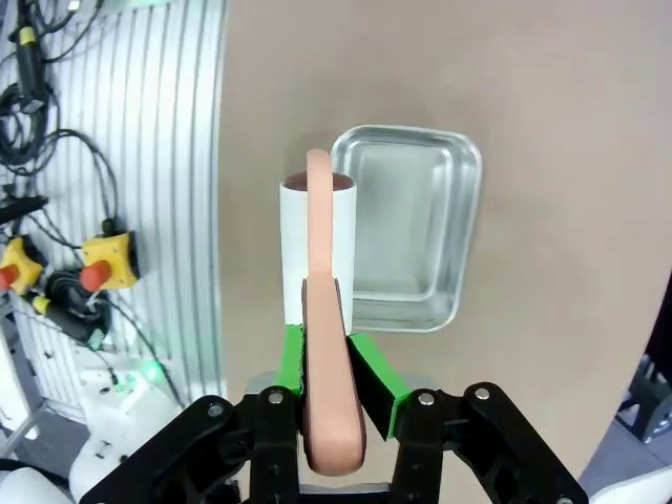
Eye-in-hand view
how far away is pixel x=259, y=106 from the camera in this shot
Around 35.1 cm.
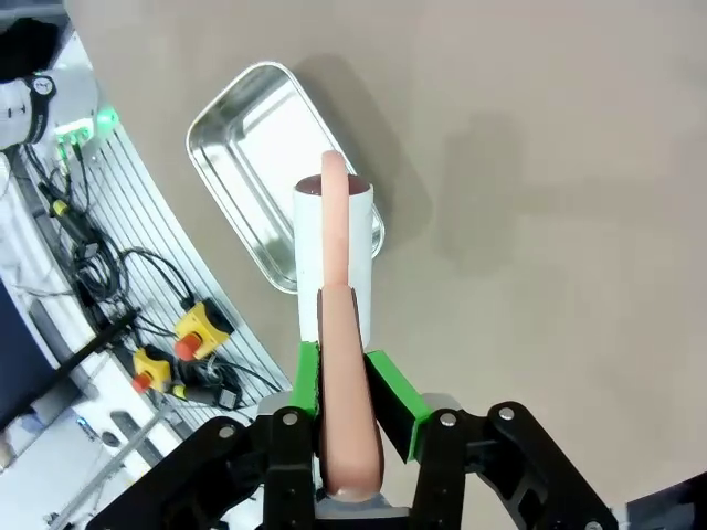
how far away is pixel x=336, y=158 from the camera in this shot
Around 17.8 cm.
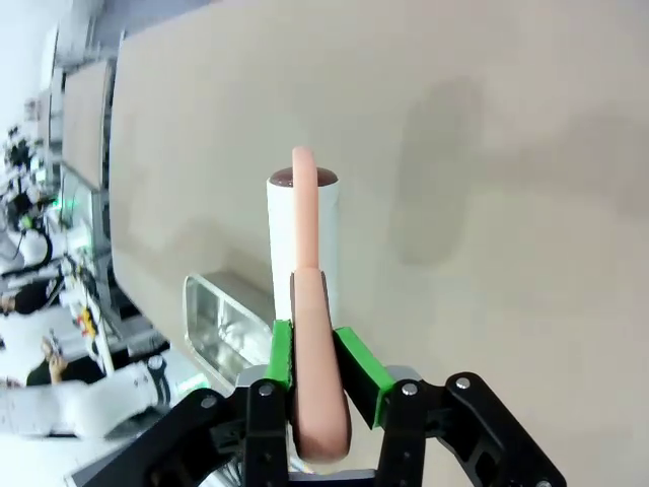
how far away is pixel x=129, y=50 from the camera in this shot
Around 62.9 cm.
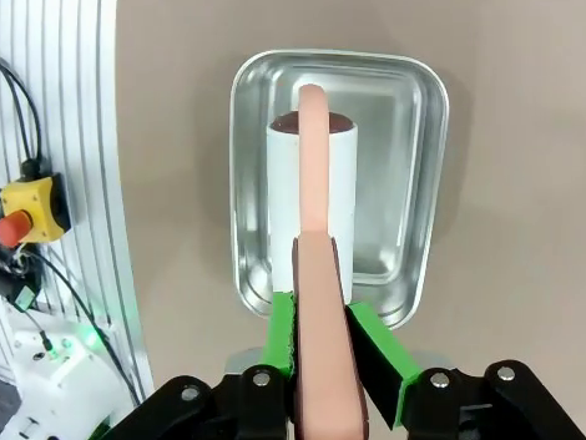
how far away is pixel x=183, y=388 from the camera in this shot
Around 10.2 cm.
